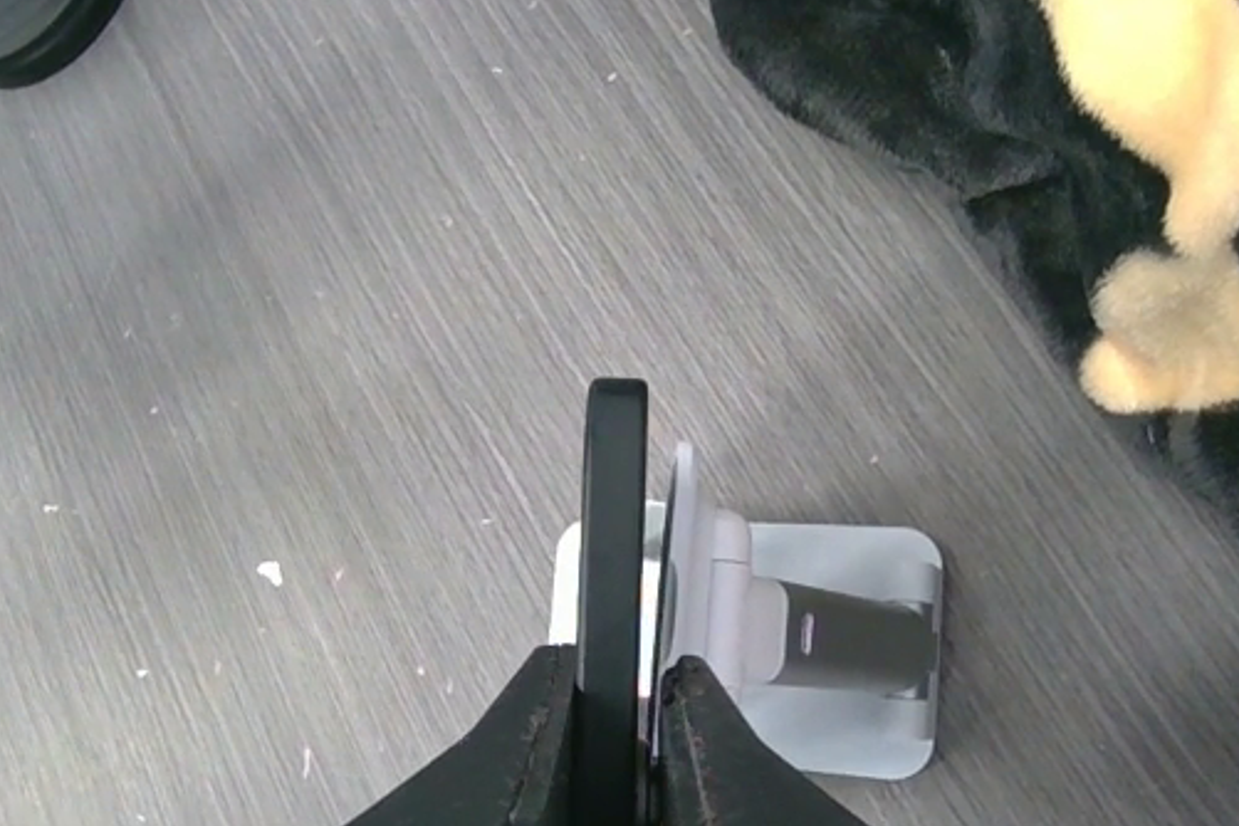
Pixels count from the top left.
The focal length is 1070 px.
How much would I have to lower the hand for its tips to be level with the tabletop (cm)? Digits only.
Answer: 15.6
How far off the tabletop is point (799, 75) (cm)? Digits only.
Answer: 5.9
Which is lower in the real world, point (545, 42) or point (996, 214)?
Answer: point (545, 42)
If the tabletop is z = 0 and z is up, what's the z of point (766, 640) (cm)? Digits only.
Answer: 8.4
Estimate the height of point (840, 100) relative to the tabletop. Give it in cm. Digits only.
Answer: 5.8
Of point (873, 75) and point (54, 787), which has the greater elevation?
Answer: point (873, 75)
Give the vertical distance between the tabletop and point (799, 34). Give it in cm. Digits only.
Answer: 6.0
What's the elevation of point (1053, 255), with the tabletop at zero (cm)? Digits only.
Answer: 4.6
